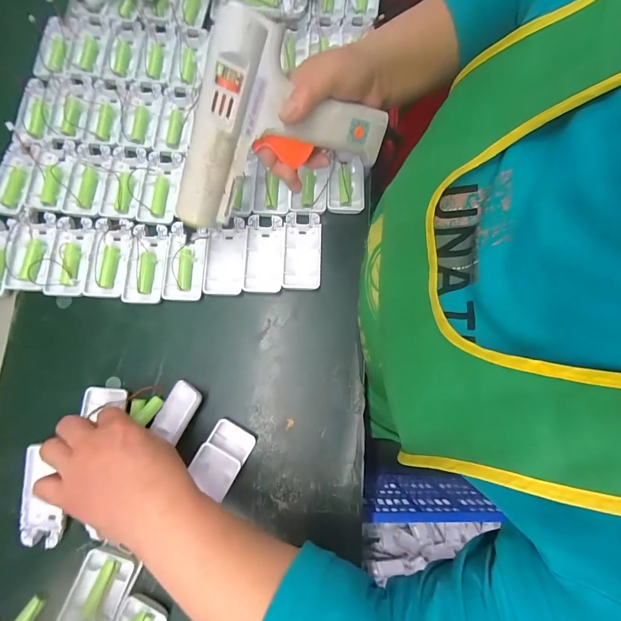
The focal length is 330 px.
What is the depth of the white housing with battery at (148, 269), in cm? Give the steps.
Opposite edges: (158, 225), (146, 303)
Actual size ≈ 9.3 cm
Apparent size = √((158 - 146)² + (303 - 225)²) = 79 px
Depth = focal length · actual size / apparent size = 330 · 9.3 / 79 = 38.8 cm
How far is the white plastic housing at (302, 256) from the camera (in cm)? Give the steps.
Opposite edges: (308, 214), (306, 290)
Actual size ≈ 9.2 cm
Apparent size = √((308 - 306)² + (290 - 214)²) = 76 px
Depth = focal length · actual size / apparent size = 330 · 9.2 / 76 = 39.9 cm
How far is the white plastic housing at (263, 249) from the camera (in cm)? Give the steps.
Opposite edges: (272, 216), (266, 293)
Actual size ≈ 9.3 cm
Apparent size = √((272 - 266)² + (293 - 216)²) = 77 px
Depth = focal length · actual size / apparent size = 330 · 9.3 / 77 = 39.9 cm
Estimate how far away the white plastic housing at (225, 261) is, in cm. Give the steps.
Opposite edges: (236, 218), (230, 296)
Actual size ≈ 9.3 cm
Apparent size = √((236 - 230)² + (296 - 218)²) = 78 px
Depth = focal length · actual size / apparent size = 330 · 9.3 / 78 = 39.3 cm
